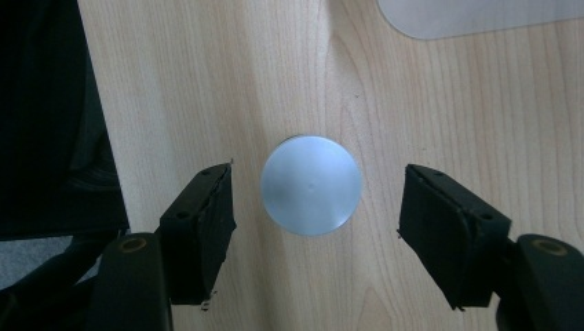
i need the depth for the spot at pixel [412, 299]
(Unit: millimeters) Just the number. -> 182
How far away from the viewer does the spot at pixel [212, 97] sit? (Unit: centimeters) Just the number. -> 16.6
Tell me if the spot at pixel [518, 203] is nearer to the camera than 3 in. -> No.
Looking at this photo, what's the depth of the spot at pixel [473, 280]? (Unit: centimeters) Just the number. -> 6.8
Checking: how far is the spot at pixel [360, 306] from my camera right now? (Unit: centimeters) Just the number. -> 18.2
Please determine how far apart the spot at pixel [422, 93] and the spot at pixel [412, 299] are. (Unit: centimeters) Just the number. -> 12.3
